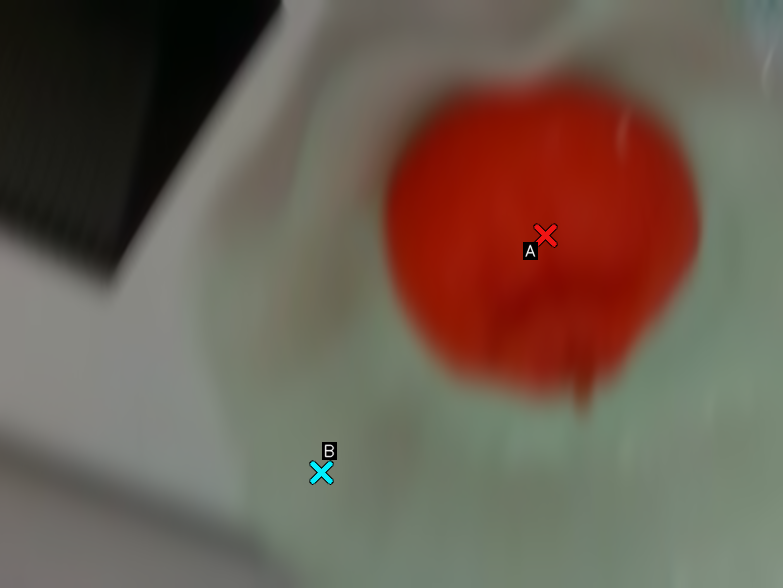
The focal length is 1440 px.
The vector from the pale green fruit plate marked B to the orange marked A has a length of 4.1 inches.
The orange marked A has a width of 3.2 inches.
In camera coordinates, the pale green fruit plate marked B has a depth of 16.5 inches.
